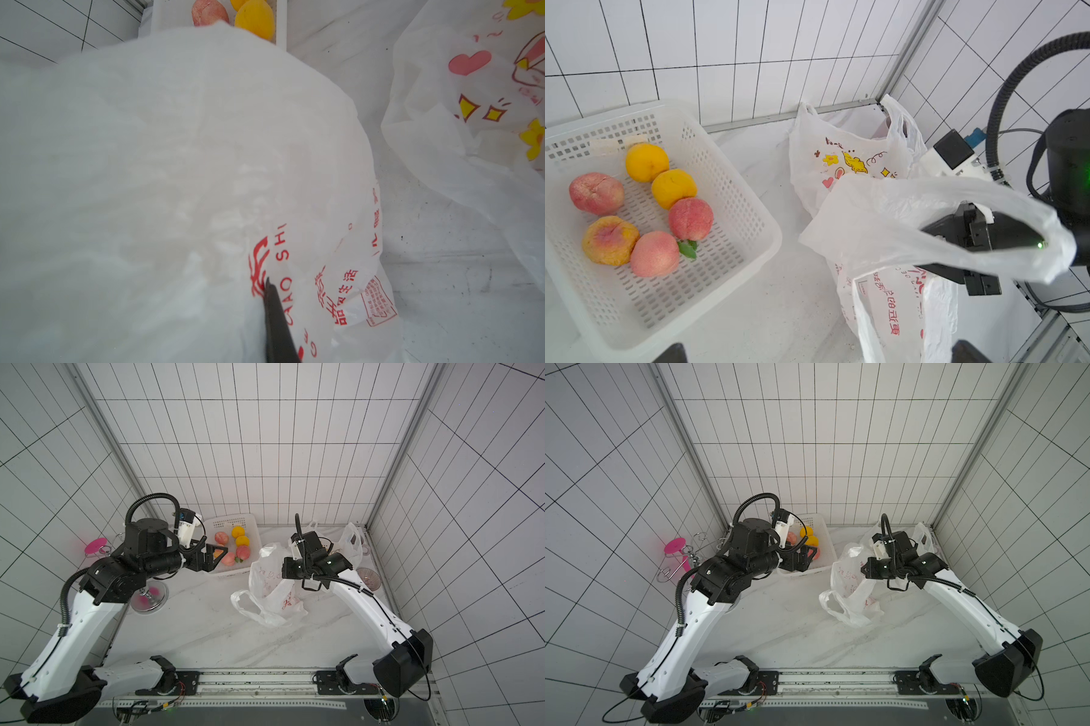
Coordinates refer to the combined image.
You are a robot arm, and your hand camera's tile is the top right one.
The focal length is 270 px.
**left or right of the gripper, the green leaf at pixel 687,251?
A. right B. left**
B. left

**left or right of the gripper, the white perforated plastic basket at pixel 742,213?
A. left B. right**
A. left

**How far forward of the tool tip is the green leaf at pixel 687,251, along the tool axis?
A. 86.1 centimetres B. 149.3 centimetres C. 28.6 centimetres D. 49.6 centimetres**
C. 28.6 centimetres

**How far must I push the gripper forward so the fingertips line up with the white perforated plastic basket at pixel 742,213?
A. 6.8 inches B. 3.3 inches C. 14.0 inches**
C. 14.0 inches

